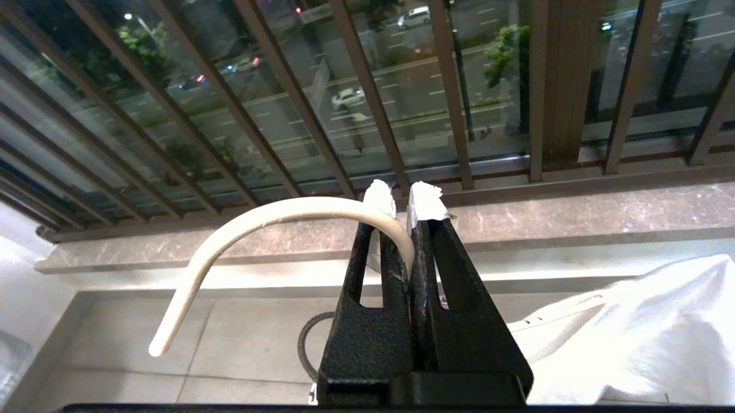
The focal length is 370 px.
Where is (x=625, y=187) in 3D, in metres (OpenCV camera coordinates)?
(0.481, -0.039, 0.690)

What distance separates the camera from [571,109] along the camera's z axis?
0.623m

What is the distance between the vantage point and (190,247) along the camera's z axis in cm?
101.6

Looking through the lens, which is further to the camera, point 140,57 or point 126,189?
point 126,189

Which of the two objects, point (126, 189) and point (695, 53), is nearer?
point (695, 53)

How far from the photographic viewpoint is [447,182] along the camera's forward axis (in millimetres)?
796

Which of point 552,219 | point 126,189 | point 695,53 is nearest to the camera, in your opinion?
point 695,53

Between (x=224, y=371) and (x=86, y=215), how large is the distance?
626 millimetres

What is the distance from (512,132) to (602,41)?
207mm

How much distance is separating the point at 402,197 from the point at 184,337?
2.901ft

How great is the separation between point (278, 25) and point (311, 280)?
0.685 meters

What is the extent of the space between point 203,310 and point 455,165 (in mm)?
949

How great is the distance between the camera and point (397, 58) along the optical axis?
58.3 cm

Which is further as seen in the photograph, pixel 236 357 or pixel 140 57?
pixel 236 357

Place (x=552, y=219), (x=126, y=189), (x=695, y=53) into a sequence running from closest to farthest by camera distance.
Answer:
(x=695, y=53) < (x=552, y=219) < (x=126, y=189)

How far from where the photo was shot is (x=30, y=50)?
0.649 meters

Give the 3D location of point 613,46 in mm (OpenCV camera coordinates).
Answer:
(369, -244, 552)

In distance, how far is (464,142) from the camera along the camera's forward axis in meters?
0.670

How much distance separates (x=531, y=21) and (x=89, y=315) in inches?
65.99

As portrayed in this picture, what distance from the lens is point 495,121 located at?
2.252 ft

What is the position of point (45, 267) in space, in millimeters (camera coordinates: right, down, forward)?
(-1056, 192, 1205)

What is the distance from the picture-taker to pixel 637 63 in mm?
505

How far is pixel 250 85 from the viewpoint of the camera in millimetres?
646
